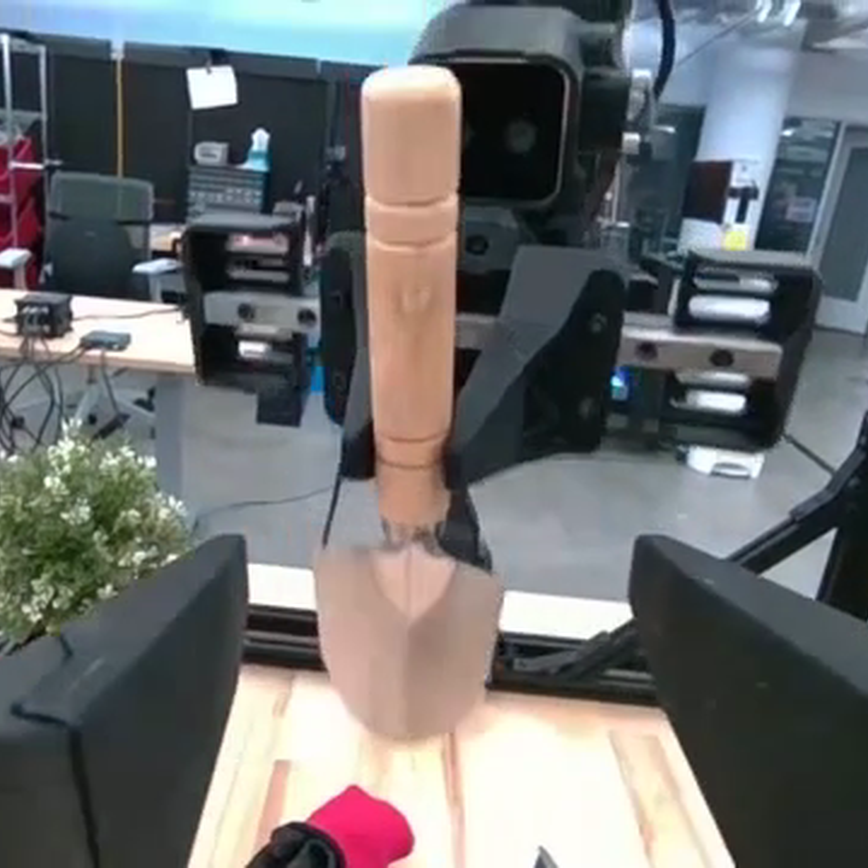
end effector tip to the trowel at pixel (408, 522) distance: 2.1 inches.
